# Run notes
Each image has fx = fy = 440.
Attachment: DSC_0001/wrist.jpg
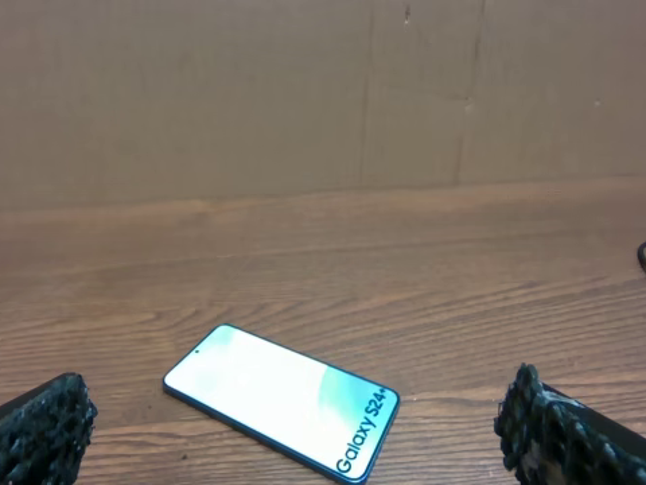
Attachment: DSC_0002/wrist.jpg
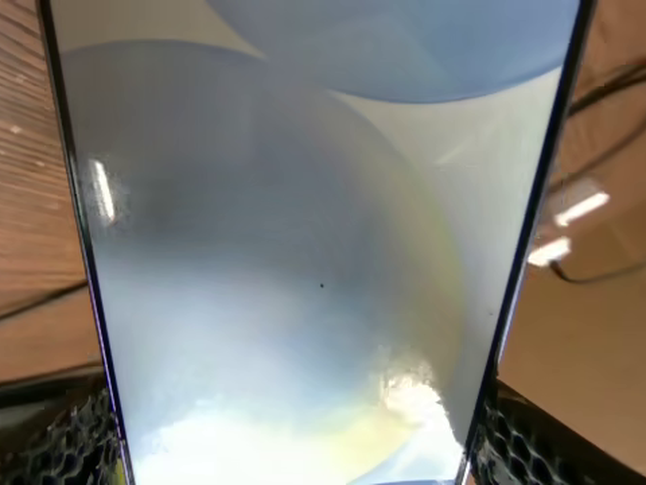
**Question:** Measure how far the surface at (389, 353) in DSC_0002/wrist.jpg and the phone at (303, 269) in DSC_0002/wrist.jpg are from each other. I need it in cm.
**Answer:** 2.3 cm

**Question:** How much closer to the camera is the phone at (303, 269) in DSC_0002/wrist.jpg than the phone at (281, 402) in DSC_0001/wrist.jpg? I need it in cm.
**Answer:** 21.7 cm

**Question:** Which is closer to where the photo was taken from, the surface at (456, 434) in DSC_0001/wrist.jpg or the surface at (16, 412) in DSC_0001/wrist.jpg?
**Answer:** the surface at (16, 412) in DSC_0001/wrist.jpg

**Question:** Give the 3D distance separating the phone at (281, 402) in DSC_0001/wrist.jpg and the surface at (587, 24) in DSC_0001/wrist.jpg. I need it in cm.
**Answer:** 62.6 cm

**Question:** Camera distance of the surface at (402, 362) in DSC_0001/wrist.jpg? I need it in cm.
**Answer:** 34.2 cm

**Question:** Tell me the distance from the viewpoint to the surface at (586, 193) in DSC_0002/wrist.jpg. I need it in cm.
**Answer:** 49.2 cm

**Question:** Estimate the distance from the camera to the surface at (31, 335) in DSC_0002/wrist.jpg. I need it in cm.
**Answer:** 28.0 cm

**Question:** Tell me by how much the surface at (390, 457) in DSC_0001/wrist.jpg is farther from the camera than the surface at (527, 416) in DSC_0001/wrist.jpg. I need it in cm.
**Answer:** 18.0 cm

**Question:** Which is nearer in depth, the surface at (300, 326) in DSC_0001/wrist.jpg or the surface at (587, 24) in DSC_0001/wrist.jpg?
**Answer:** the surface at (300, 326) in DSC_0001/wrist.jpg

